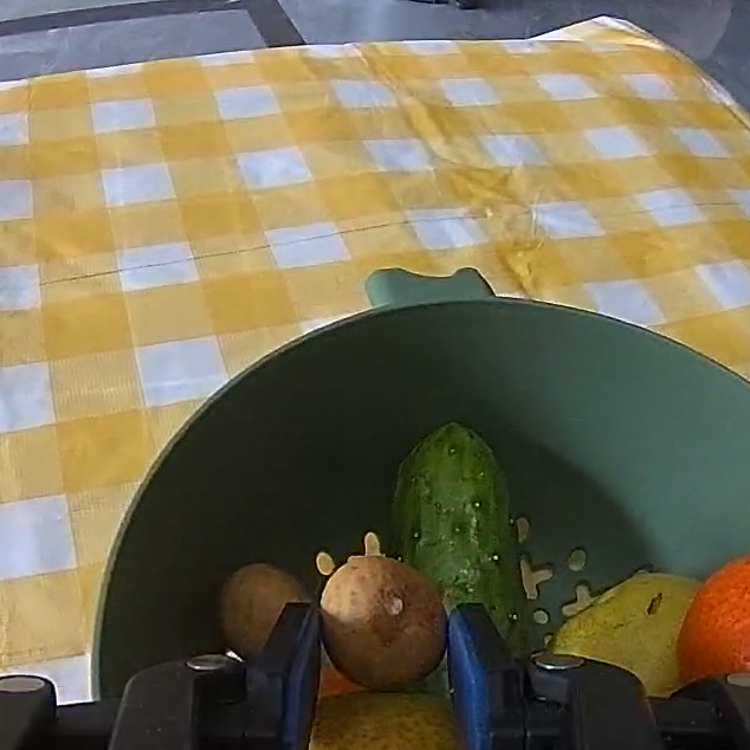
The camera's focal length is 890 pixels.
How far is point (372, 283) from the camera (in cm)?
23.0
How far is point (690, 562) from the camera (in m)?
0.25
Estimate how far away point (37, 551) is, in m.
0.25
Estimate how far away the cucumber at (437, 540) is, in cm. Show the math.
Physical size ≈ 3.3 cm
Opposite edges: (391, 545), (519, 533)
Apparent size = √((519 - 391)² + (545 - 533)²) = 129 px
Depth = focal length · physical size / apparent size = 890 · 3.3 / 129 = 22.8 cm
